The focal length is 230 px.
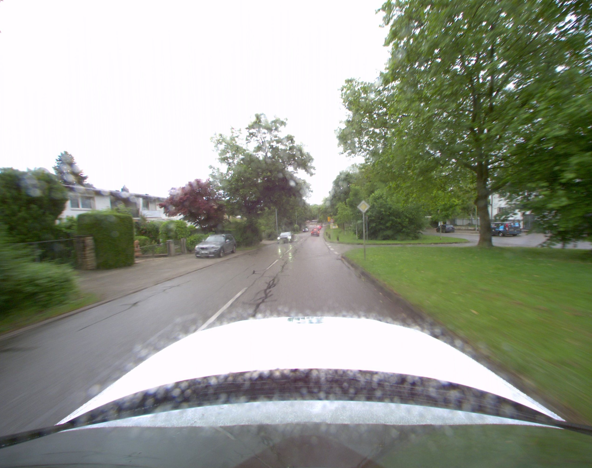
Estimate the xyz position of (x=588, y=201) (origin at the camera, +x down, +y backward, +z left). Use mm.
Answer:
(-1092, -7335, -9899)

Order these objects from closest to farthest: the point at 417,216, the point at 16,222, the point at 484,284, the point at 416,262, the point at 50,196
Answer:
the point at 484,284 → the point at 416,262 → the point at 16,222 → the point at 50,196 → the point at 417,216

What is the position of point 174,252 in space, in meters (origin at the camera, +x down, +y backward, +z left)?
(1.31, -16.23, 8.55)

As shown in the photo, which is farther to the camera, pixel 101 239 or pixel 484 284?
pixel 101 239

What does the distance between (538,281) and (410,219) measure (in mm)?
24749

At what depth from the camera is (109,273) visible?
9975mm

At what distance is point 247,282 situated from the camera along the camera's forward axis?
275 inches

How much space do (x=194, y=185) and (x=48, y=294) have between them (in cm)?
1715

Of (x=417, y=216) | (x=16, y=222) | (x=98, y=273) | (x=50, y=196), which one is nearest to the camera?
(x=98, y=273)

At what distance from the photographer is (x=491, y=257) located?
8622 mm

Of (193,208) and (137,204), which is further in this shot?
(137,204)

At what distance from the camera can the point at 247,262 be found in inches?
468

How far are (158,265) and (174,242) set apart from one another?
187 inches

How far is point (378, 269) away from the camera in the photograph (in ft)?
23.6

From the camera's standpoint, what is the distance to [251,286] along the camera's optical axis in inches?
250

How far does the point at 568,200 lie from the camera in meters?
7.47

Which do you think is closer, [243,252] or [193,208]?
[243,252]

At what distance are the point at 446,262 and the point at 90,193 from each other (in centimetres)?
2732

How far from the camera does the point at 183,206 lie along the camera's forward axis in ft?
67.8

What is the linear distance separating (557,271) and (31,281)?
41.7ft

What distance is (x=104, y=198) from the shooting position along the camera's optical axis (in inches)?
865

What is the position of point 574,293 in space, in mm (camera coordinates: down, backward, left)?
(1110, -4138, -5272)

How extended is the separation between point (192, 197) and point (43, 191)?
10.3 m
